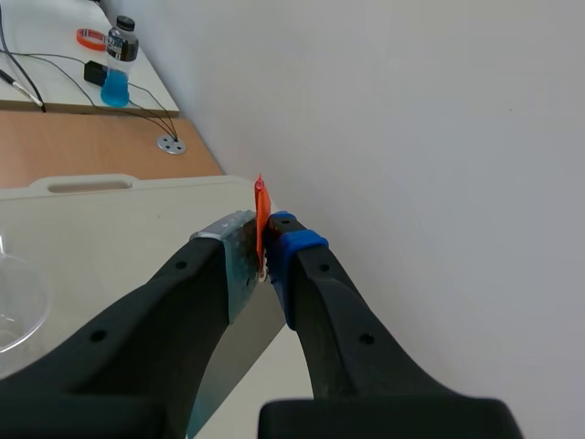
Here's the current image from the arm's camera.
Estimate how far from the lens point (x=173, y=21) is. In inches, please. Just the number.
41.4
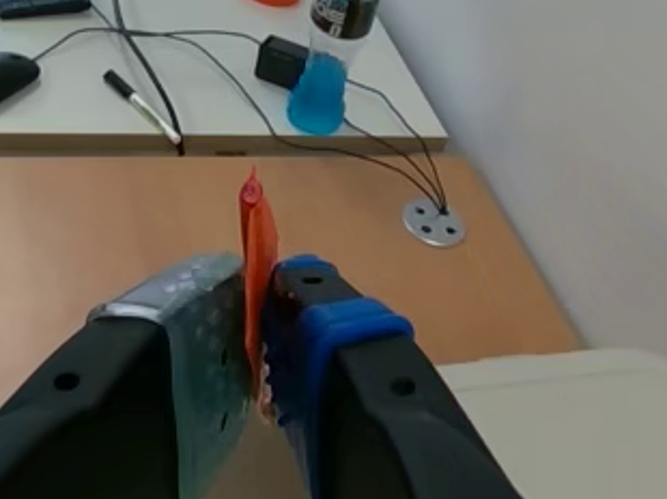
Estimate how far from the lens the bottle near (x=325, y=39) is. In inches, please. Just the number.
37.1
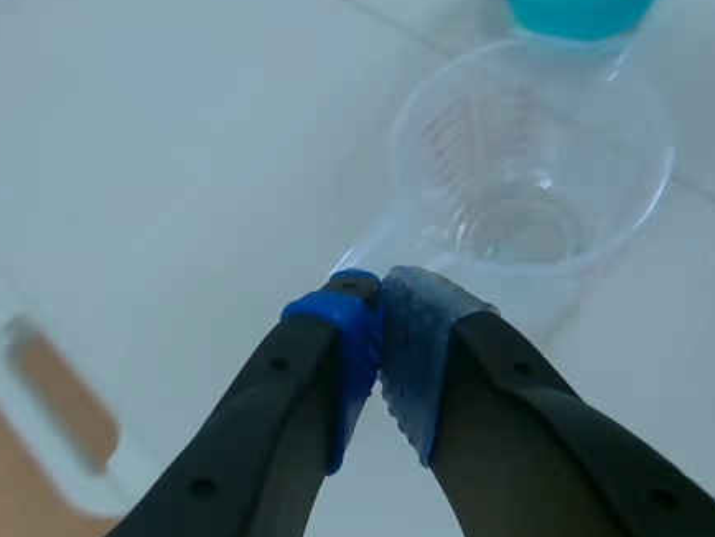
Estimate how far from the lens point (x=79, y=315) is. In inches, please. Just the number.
13.0
